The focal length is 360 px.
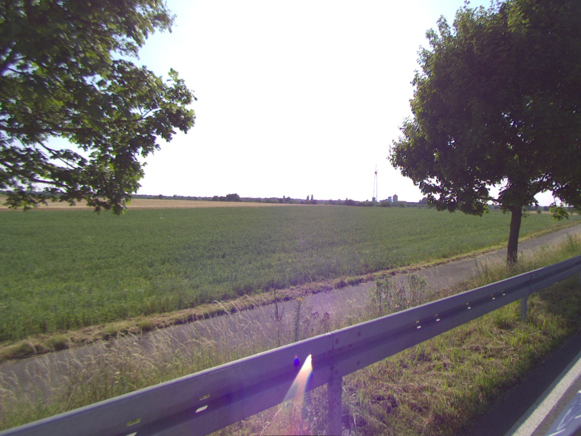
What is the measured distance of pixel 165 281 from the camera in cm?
1310

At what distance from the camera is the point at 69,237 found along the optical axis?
24.8 meters

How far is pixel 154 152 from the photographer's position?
427 cm

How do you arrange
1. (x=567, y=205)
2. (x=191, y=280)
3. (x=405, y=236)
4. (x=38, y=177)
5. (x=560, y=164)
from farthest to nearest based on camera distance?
1. (x=405, y=236)
2. (x=567, y=205)
3. (x=191, y=280)
4. (x=560, y=164)
5. (x=38, y=177)

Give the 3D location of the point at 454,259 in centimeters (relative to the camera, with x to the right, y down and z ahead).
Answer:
(932, 230, 2024)

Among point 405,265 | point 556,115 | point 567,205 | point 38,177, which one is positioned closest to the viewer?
point 38,177

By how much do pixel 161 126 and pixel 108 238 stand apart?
936 inches

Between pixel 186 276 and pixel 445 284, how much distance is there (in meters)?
10.2

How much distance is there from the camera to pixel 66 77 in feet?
7.94

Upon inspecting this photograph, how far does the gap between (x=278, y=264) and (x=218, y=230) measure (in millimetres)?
17863

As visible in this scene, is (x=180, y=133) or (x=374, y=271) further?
(x=374, y=271)

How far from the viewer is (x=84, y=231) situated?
30.3m

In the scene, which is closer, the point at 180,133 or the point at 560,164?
the point at 180,133

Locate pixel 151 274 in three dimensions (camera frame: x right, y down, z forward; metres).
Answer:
(-5.48, 2.14, 14.43)

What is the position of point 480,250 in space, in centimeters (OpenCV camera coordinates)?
(1272, 209, 2372)

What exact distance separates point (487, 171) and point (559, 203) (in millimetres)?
5622

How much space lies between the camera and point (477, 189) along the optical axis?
14.3 m

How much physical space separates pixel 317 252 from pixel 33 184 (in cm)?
1737

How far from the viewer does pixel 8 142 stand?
14.6ft

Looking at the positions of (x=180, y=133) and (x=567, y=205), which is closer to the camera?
(x=180, y=133)

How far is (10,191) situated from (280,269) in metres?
12.3

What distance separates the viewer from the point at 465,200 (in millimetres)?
13577

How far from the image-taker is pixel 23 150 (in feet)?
11.5
